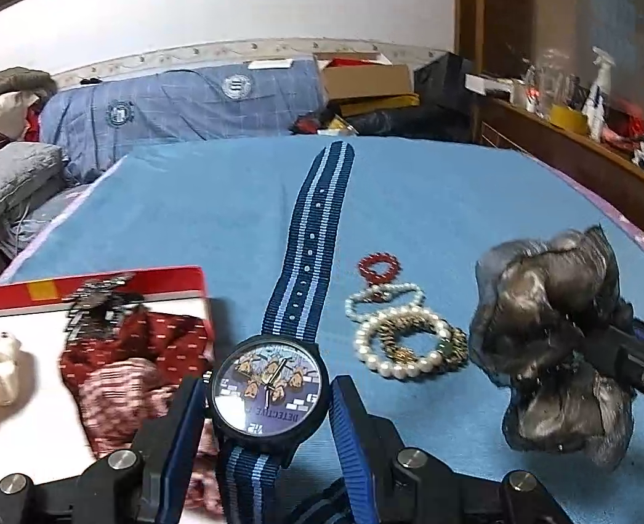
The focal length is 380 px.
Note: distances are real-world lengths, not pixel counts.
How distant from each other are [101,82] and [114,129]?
1.131 feet

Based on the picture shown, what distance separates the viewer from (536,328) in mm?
111

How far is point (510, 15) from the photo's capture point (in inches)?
45.76

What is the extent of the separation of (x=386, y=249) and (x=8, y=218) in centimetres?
151.3

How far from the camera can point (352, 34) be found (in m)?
1.68

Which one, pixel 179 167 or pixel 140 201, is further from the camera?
pixel 179 167

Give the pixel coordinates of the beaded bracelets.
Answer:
(401,331)

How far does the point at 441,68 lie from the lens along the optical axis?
1445mm

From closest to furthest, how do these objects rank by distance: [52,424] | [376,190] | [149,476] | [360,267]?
[149,476]
[52,424]
[360,267]
[376,190]

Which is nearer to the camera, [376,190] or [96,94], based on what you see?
[376,190]

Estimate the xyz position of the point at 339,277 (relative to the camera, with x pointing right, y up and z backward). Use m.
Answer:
(0.015, -0.013, -0.327)

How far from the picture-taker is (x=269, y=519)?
90 millimetres

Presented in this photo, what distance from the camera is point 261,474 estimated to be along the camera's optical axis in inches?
3.74

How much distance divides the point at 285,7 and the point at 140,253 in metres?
1.76

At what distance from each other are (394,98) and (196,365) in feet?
4.63

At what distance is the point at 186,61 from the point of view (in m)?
1.67

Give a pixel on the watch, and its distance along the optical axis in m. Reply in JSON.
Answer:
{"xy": [268, 393], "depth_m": 0.106}

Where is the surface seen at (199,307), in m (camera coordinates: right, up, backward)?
(-0.091, -0.034, -0.271)

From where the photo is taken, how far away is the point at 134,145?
5.004 ft
